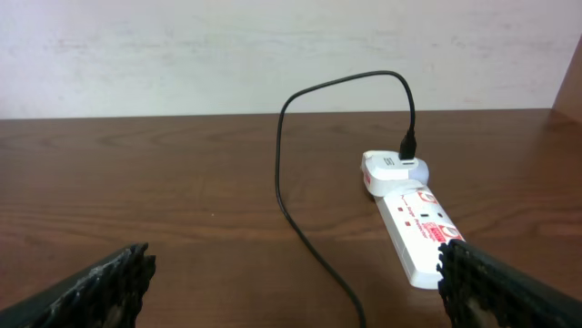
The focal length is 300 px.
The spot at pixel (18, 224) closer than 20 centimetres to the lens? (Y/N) N
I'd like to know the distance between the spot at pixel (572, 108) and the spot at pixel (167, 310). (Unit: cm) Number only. 76.1
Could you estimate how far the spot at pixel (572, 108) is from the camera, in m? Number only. 0.566
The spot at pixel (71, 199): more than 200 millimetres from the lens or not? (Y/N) Y
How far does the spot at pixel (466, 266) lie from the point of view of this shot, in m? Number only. 0.078
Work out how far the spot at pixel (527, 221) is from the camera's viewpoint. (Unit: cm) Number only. 33.5
